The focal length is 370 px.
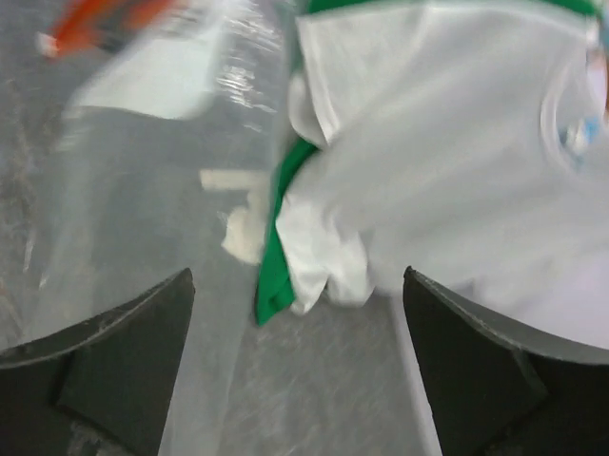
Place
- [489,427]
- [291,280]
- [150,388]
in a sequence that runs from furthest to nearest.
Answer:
[291,280] > [150,388] > [489,427]

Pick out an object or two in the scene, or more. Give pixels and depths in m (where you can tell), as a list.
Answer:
- clear zip-top bag [113, 191]
- green garment [281, 256]: 0.537 m
- grey table [333, 381]: 0.580 m
- white shirt [428, 142]: 0.432 m

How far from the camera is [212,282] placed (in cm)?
48.6

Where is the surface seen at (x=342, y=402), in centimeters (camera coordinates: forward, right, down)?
(57.6, 6.1, 27.0)

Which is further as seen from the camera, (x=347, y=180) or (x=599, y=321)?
(x=599, y=321)

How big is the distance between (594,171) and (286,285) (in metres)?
0.407

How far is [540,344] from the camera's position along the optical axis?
0.077m

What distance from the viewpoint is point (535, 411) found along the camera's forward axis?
0.067 m

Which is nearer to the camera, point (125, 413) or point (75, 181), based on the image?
point (125, 413)

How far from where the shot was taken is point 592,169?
42.7 centimetres

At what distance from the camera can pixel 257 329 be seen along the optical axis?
0.511 metres

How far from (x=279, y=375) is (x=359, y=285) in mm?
229

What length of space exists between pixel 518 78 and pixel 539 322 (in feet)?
1.446

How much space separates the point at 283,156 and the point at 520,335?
17.79 inches

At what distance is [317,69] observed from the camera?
397mm

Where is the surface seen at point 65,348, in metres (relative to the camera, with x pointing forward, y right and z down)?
(0.077, -0.049, 0.025)

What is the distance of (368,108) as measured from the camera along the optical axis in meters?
0.394

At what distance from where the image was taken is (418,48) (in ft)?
1.147
